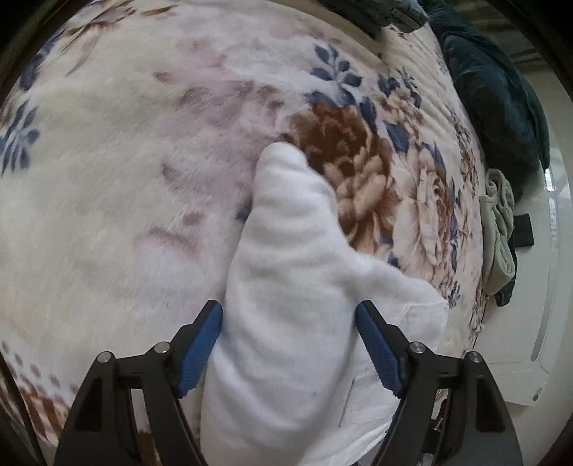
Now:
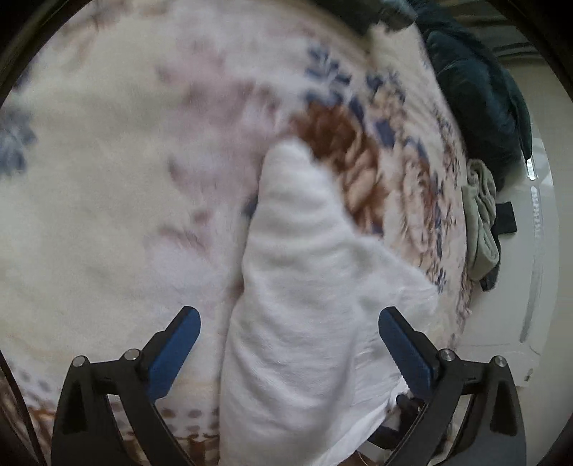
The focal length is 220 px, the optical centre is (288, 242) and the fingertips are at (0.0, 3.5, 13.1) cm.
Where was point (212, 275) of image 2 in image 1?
[201, 279]
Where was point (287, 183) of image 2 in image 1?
[276, 189]
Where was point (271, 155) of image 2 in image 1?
[263, 159]
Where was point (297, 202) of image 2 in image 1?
[283, 210]
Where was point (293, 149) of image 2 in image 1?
[285, 153]
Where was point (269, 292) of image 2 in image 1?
[249, 304]
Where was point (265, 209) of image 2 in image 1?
[253, 215]
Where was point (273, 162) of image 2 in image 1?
[264, 166]
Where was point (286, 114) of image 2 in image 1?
[288, 115]
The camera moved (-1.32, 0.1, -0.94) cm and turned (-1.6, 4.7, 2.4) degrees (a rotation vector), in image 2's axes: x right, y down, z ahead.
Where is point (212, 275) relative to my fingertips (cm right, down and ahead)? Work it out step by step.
Match in image 1: (201, 279)
Lens distortion: small
Without the rotation = (201, 279) rotated by (1.6, -4.7, -2.4) degrees = (181, 278)
Disparity in x = 181 - 212 = -31 px
Pixels from centre = 181 - 288 = -107 px
Depth = (focal length · move right - pixels from centre · move ahead) / disparity = (220 · (-1.32) - (-107) · (-0.94)) / (-31) = (-290.4 - 100.58) / (-31) = -390.98 / (-31) = 12.6 cm
Right of the camera = (x - centre x) · depth / focal length = (212 - 288) · 12.6 / 220 = -4.4 cm
Down from the camera = (y - centre y) · depth / focal length = (275 - 242) · 12.6 / 220 = 1.9 cm
Offset = (right, down, depth) - fingertips = (-4.4, 1.9, 12.6) - (0.0, 3.5, 13.1) = (-4.4, -1.6, -0.5) cm
Between the fingers? maybe
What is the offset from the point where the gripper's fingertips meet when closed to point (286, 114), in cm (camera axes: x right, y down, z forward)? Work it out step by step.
Match in image 1: (288, 115)
Lens distortion: significant, but it mostly cancels in the depth
Without the rotation = (288, 115) rotated by (1.6, -4.7, -2.4) degrees = (264, 107)
Disparity in x = 264 - 286 = -22 px
Pixels from centre = 264 - 288 = -24 px
Depth = (focal length · move right - pixels from centre · move ahead) / disparity = (220 · (-1.32) - (-24) · (-0.94)) / (-22) = (-290.4 - 22.56) / (-22) = -312.96 / (-22) = 14.2 cm
Right of the camera ≈ -0.1 cm
Down from the camera ≈ -9.4 cm
Offset = (right, down, depth) - fingertips = (-0.1, -9.4, 14.2) - (0.0, 3.5, 13.1) = (-0.1, -12.9, 1.1) cm
Between the fingers? no
